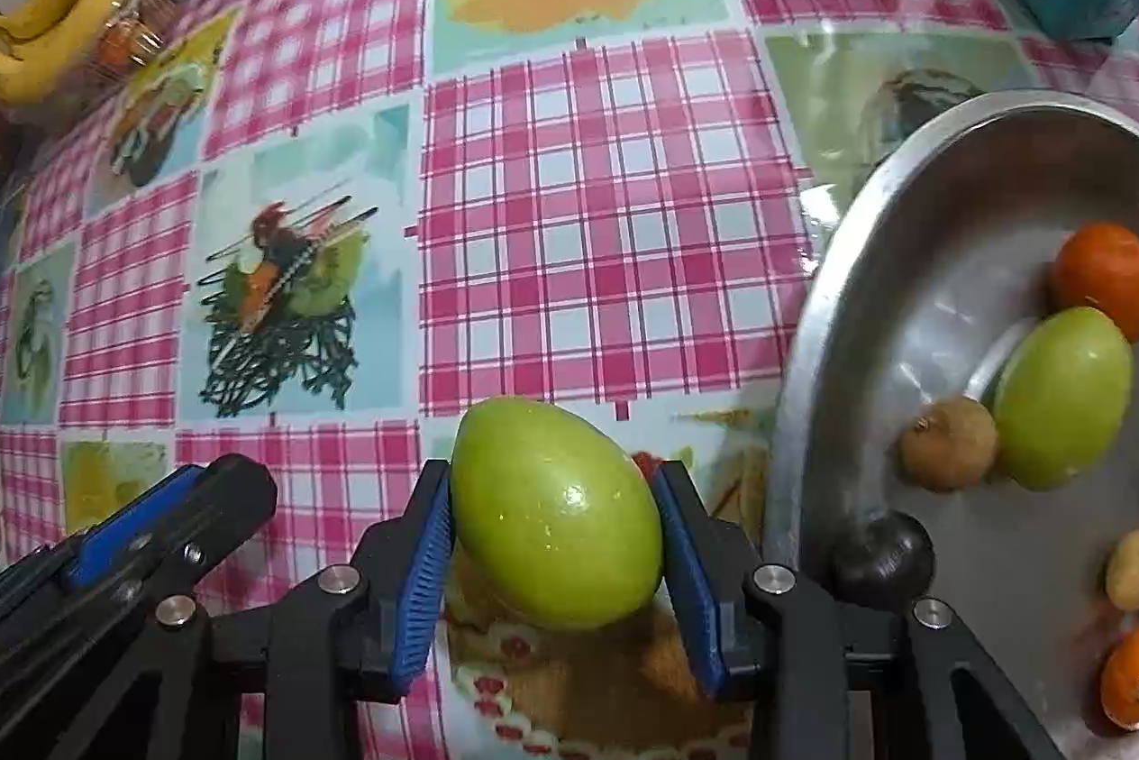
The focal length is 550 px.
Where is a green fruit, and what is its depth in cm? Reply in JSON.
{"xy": [553, 509], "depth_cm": 9.6}
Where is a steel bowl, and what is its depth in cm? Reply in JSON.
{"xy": [929, 286], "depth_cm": 13.4}
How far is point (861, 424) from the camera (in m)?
0.132
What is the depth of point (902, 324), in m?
0.134
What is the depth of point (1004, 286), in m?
0.130
